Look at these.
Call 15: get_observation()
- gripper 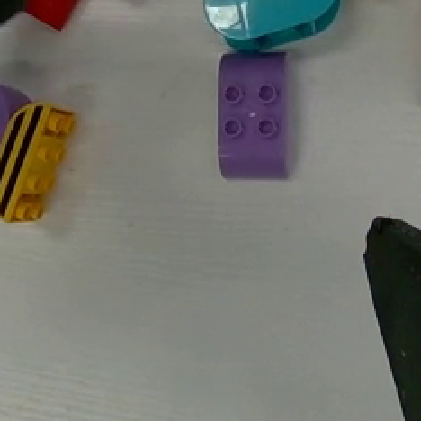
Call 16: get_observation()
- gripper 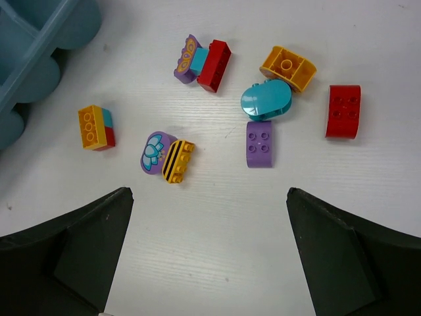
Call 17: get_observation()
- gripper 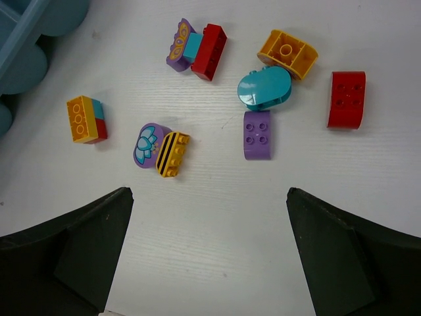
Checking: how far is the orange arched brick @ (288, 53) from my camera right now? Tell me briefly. That's 29.6 centimetres.
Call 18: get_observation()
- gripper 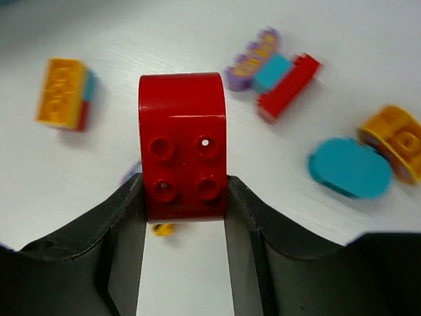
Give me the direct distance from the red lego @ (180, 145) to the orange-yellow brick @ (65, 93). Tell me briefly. roughly 22.6 centimetres
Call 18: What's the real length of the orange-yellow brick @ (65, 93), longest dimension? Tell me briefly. Somewhere around 6.3 centimetres.
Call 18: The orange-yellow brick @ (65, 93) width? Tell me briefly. Probably around 3.5 centimetres.
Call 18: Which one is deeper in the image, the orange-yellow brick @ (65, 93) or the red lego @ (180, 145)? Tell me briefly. That's the orange-yellow brick.
